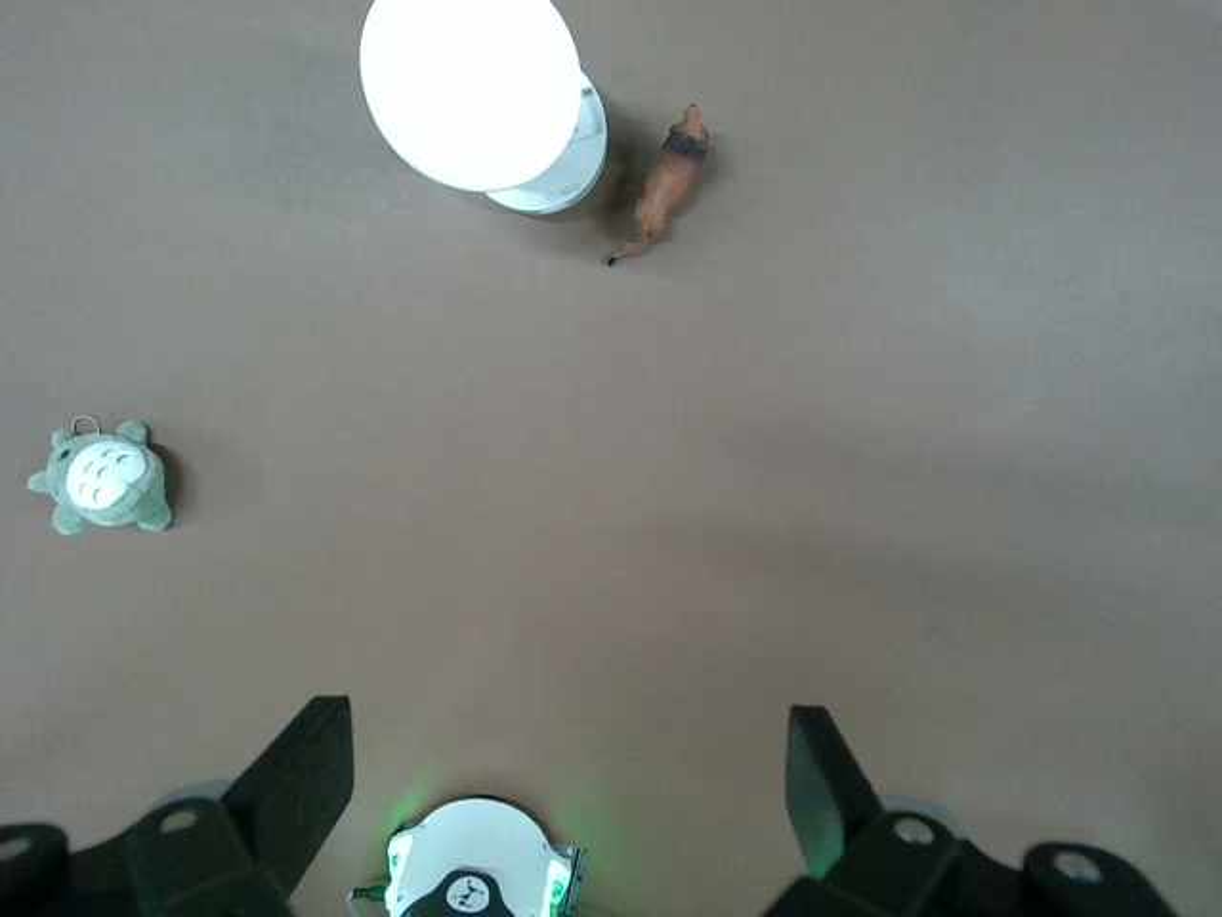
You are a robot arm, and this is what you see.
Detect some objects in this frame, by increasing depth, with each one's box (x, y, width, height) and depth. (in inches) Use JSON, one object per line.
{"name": "white round lamp", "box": [359, 0, 248, 214], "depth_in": 15.5}
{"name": "brown animal figurine", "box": [605, 103, 103, 163], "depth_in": 21.3}
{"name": "plush totoro keychain", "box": [29, 416, 143, 119], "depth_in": 24.2}

